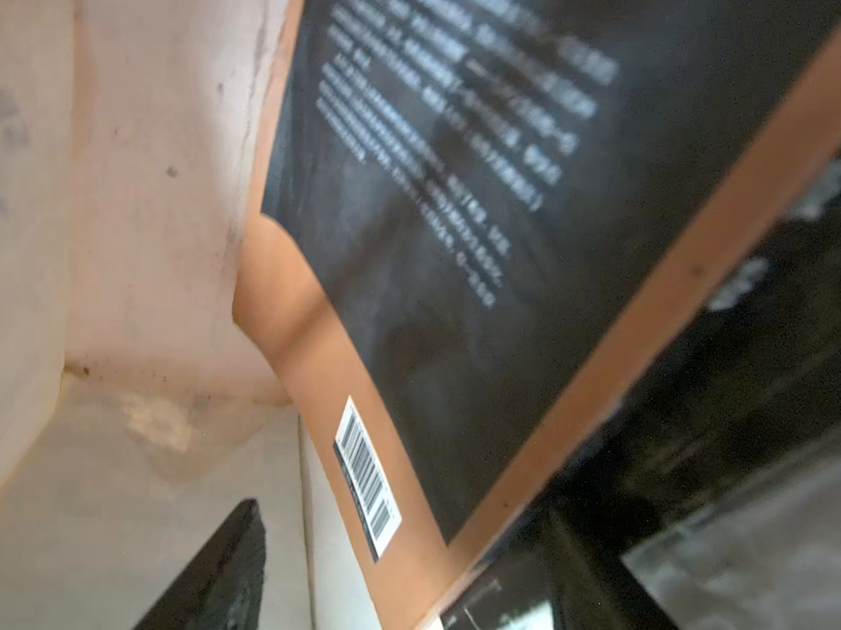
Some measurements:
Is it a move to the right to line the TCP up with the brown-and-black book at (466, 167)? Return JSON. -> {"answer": true}
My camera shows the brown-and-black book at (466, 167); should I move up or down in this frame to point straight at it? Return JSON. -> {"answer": "up"}
